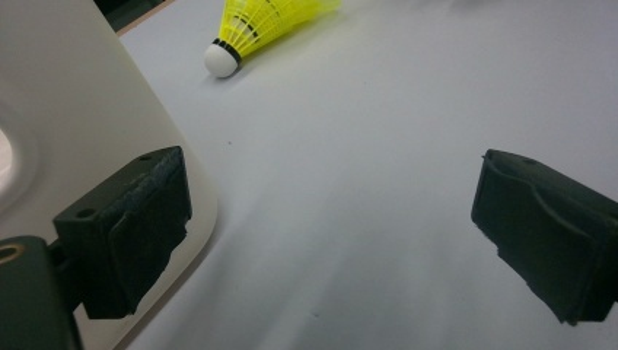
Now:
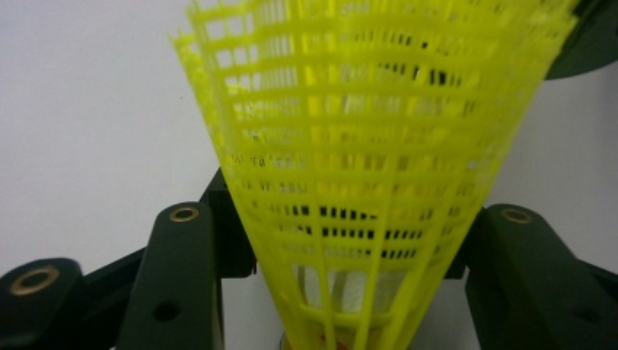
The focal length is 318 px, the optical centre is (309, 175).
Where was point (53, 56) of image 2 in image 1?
hidden
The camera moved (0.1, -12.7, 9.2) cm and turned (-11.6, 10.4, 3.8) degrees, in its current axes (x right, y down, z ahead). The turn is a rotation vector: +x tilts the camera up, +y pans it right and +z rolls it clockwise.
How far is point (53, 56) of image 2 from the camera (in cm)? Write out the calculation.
Same point in image 1: hidden, so can't triangulate
Depth ≈ 17.1 cm
